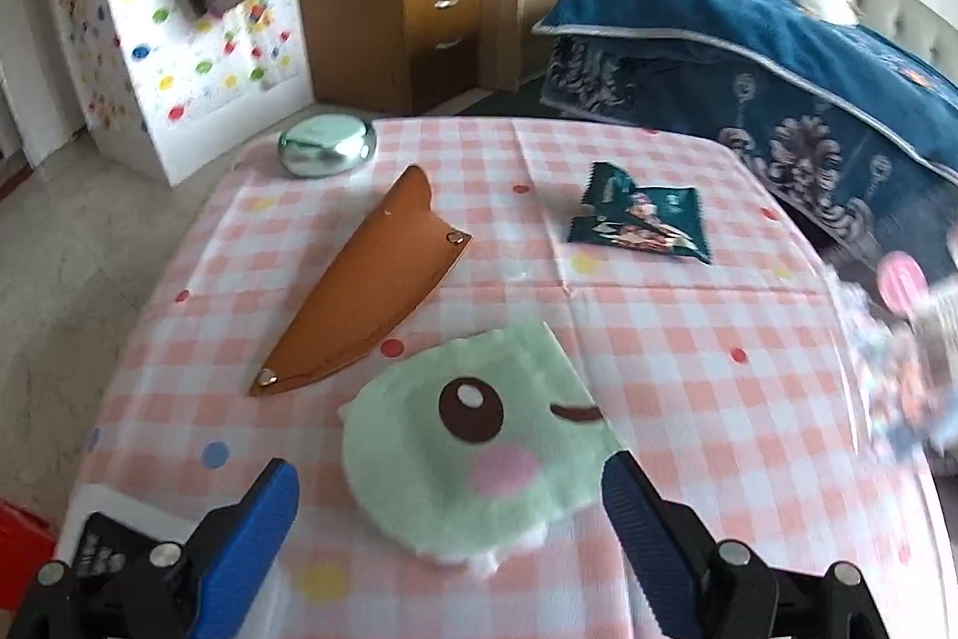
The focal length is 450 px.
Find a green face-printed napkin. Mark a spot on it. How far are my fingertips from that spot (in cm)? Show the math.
Where the fingertips would meet: pixel (448, 466), depth: about 13.1 cm
Green face-printed napkin: pixel (478, 433), depth: about 14.3 cm
Ahead = object depth - fingertip depth = 14.3 - 13.1 = 1.2 cm
Right of the fingertips: about 1.0 cm
Down from the fingertips: about -0.8 cm
Total distance = sqrt(ahead^2 + right^2 + down^2) = sqrt(1.2^2 + 1.0^2 + (-0.8)^2) = 1.8 cm
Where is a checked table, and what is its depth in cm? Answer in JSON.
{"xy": [704, 381], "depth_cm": 16.9}
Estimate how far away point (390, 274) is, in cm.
19.2
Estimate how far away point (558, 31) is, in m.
0.36
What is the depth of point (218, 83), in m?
1.01
